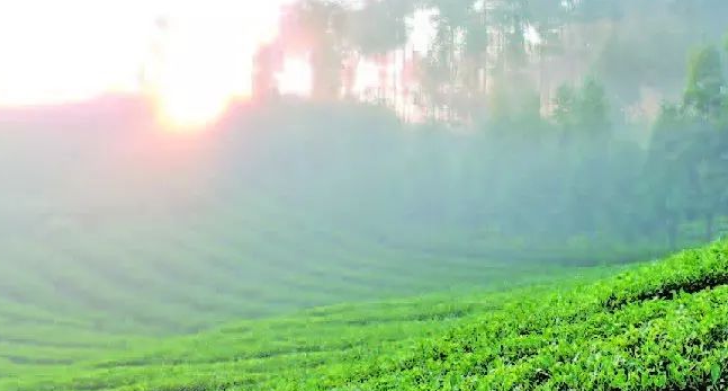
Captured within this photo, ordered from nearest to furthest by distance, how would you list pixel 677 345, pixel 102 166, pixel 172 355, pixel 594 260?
1. pixel 677 345
2. pixel 172 355
3. pixel 594 260
4. pixel 102 166

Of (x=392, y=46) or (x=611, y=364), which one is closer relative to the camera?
(x=611, y=364)

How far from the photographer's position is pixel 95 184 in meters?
54.2

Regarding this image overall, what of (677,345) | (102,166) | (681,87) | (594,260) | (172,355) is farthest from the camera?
(681,87)

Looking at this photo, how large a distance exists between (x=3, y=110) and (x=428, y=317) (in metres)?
48.4

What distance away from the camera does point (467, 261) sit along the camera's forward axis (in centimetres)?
4241

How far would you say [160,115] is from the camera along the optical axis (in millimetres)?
65382

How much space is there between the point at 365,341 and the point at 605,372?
13876mm

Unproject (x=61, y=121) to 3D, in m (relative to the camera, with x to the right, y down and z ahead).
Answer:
(-21.07, -5.36, 62.23)

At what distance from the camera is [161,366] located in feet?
67.8

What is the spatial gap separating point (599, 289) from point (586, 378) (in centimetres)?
539

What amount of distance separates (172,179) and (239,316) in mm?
25650

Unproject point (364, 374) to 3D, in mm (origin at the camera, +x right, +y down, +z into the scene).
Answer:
(27, 2417, 11504)

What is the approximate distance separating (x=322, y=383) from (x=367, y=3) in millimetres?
63878

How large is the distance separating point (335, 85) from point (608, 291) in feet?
205

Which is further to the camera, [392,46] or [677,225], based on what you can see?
[392,46]

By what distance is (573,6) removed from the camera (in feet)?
237

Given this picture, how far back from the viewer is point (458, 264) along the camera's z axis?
41.7m

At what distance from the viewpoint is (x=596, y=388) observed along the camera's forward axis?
5.66 metres

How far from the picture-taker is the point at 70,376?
2106cm

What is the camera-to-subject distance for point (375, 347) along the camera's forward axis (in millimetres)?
18068

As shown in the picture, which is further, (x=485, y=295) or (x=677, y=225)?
(x=677, y=225)

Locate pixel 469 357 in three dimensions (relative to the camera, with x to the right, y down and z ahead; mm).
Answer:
(1198, 1822, 9356)
